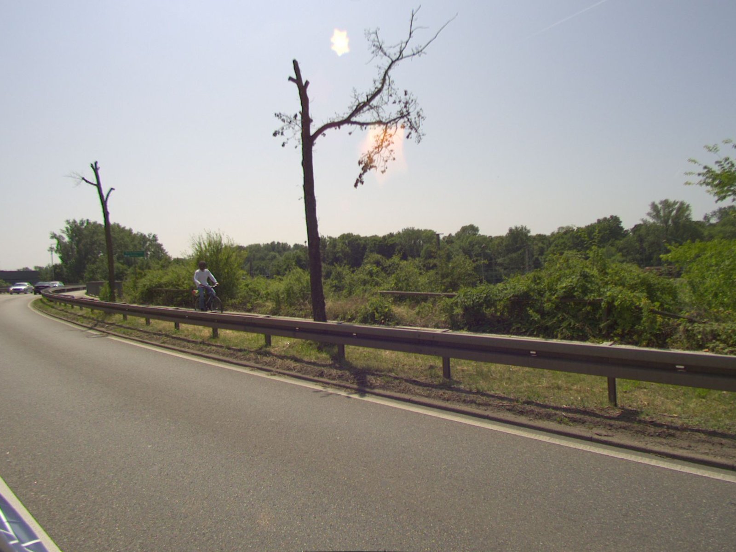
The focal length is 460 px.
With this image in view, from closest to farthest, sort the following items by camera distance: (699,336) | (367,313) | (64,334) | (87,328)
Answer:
(699,336)
(367,313)
(64,334)
(87,328)

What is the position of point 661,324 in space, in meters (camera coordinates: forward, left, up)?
(7.84, -4.92, -0.80)

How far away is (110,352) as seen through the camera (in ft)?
32.0

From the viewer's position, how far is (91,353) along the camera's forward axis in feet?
31.6

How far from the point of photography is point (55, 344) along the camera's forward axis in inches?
442

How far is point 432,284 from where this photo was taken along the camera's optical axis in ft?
42.6

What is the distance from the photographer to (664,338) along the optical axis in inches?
304

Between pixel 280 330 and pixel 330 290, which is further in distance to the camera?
pixel 330 290

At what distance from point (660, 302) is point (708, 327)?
87 centimetres

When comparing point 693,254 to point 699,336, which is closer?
point 699,336

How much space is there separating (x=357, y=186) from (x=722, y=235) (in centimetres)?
688

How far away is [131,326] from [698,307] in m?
13.7

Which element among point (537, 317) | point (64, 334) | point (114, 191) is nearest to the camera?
point (537, 317)

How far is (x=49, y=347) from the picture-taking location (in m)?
10.5

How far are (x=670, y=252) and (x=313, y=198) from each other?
7.42 m

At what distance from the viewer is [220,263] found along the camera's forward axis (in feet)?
57.8

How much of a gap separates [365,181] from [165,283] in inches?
545

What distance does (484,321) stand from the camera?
9.94 meters

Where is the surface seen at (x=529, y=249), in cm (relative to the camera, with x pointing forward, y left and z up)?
(5569, -1942, 307)

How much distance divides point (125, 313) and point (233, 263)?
585cm

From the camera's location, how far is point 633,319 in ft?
26.6

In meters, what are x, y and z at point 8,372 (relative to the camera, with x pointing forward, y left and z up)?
(7.70, 6.13, -1.60)

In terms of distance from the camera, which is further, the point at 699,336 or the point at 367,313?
the point at 367,313
